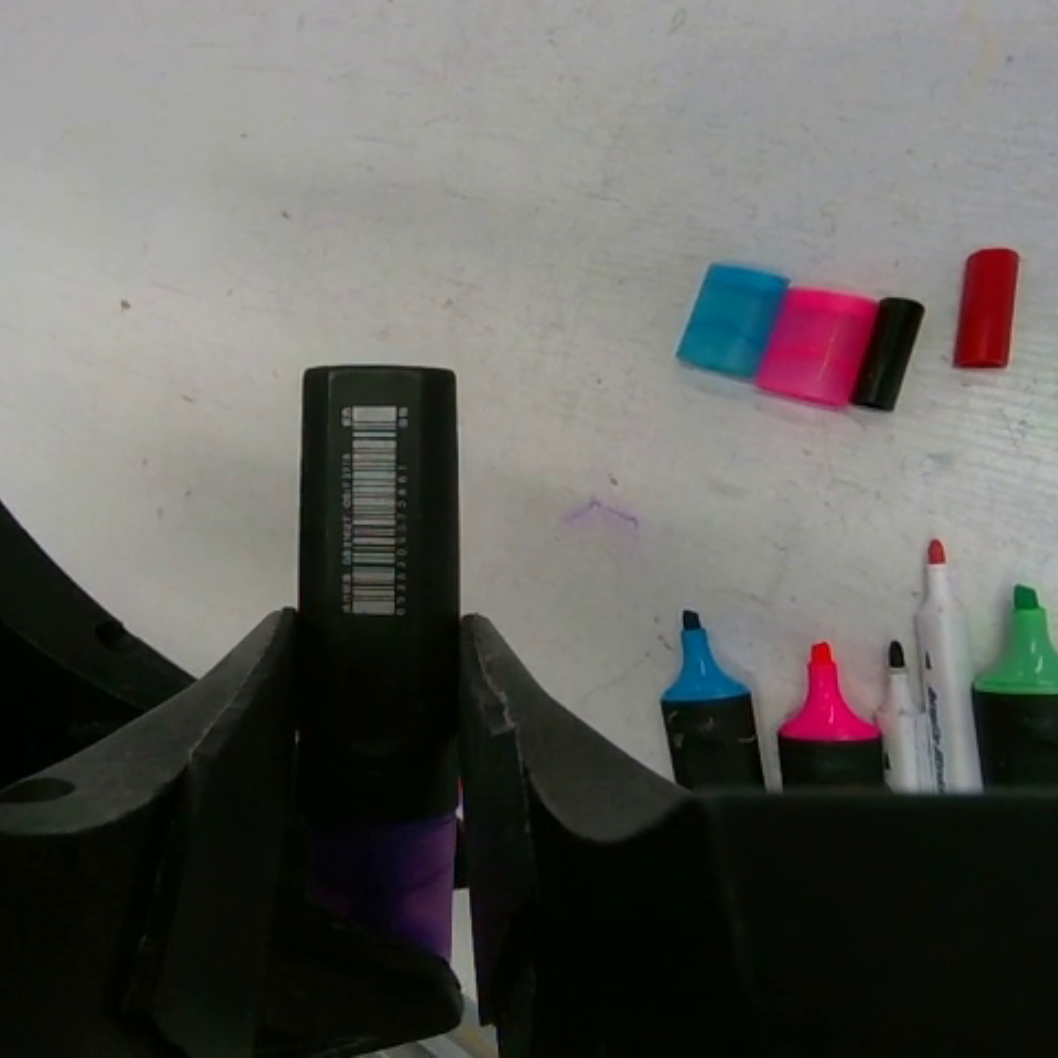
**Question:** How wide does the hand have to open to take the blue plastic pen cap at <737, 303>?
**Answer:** 2.4 cm

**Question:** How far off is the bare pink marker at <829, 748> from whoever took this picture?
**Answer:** 24.3 cm

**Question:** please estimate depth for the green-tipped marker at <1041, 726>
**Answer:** 21.7 cm

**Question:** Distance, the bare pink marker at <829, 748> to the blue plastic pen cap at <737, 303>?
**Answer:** 13.3 cm

